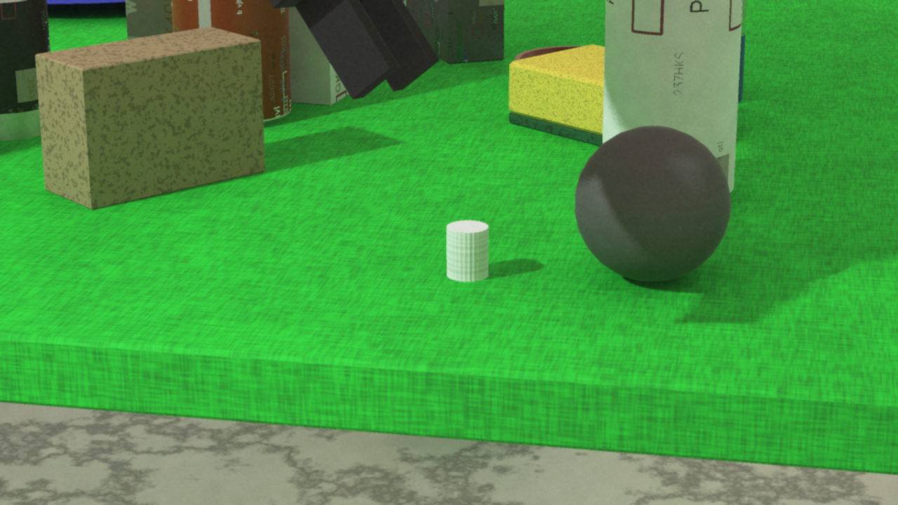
[request] I want to know how far the cap at (467, 250) is from the ball at (652, 203).
A) 4.0 cm
B) 8.6 cm
[reply] B
[request] Estimate the distance between the camera and the box at (150, 115).
A) 90.7 cm
B) 20.2 cm
C) 42.9 cm
[reply] A
[request] Between the spot at (228, 119) and the spot at (626, 141), which is at greater depth?
A) the spot at (228, 119)
B) the spot at (626, 141)
[reply] A
[request] Which is farther from the spot the photo was taken from, the spot at (199, 69) or the spot at (624, 216)?
A) the spot at (624, 216)
B) the spot at (199, 69)
[reply] B
[request] distance camera the ball at (652, 203)
A) 236.5 cm
B) 75.8 cm
C) 133.9 cm
D) 417.7 cm
[reply] B
[request] how far is it the spot at (228, 119) to the box at (150, 115)
A) 3.3 cm
B) 6.6 cm
C) 4.7 cm
[reply] C
